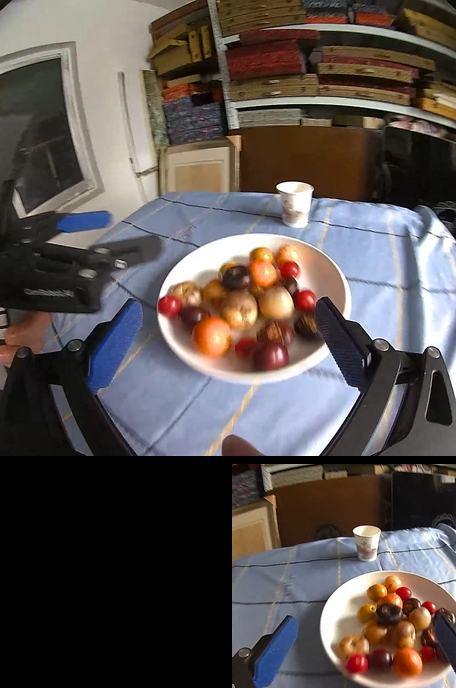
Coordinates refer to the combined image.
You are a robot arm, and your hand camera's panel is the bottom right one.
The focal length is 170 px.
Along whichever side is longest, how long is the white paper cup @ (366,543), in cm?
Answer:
Probably 10.3 cm.
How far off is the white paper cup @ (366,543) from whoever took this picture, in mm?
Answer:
Depth: 426 mm.
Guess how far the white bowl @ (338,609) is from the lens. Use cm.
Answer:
30.3 cm or so.
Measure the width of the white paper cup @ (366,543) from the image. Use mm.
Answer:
I'd estimate 61 mm.
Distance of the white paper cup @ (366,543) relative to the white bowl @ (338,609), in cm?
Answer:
About 19.5 cm.
